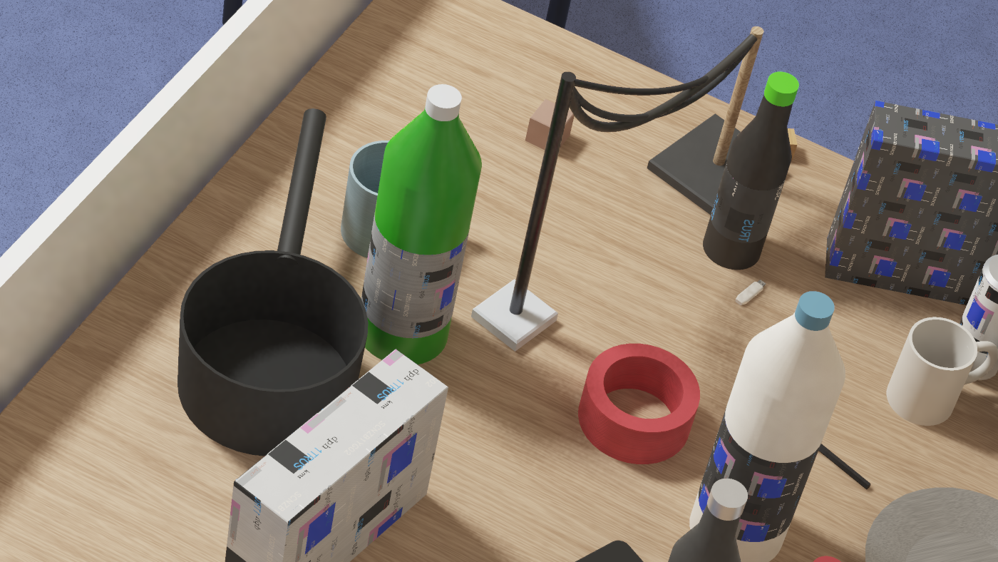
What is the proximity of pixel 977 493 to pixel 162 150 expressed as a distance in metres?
0.83

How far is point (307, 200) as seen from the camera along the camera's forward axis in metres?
2.37

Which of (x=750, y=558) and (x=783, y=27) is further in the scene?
(x=783, y=27)

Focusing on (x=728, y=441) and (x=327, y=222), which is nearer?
(x=728, y=441)

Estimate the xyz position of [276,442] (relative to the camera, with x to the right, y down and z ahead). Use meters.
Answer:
(-0.201, 0.146, 2.273)

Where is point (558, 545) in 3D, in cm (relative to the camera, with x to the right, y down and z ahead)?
(5.4, 23.8, 226.8)

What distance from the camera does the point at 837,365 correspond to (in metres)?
2.12

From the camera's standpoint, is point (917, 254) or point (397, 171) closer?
point (397, 171)

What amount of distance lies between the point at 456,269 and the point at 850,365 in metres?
0.42

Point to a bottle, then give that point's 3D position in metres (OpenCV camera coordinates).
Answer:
(753, 180), at (0.246, -0.098, 2.440)

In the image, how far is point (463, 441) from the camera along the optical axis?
7.651 ft

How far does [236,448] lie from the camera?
2.28 metres

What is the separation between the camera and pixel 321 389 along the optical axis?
2.24 meters

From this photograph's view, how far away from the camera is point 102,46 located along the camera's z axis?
3.77 m

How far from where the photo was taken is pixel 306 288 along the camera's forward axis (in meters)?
2.35

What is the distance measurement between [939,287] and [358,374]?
620 millimetres

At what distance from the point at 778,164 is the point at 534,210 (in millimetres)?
264

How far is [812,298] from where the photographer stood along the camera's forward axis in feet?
6.85
